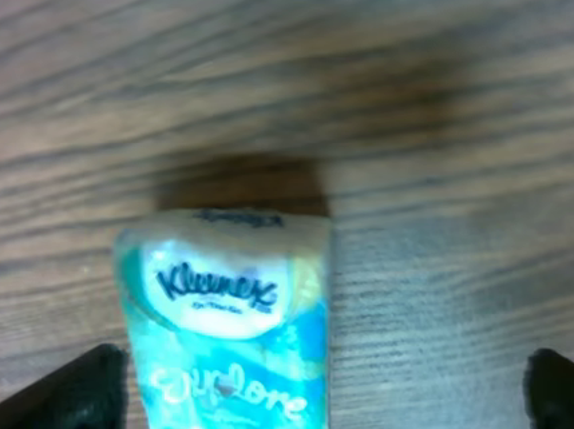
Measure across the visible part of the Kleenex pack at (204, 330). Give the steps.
Actual span ~ 5.2 cm
Edges: (127, 330), (325, 330)
Span in pixels = 325 - 127 = 198 px
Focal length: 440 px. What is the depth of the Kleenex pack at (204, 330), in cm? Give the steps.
Distance = focal length * actual span / span in pixels = 440 * 5.2 / 198 = 11.6 cm
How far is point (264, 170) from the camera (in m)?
0.120
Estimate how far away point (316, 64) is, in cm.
10.9
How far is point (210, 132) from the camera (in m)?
0.117
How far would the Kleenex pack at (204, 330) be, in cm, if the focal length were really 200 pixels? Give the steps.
Distance = focal length * actual span / span in pixels = 200 * 5.2 / 198 = 5.3 cm
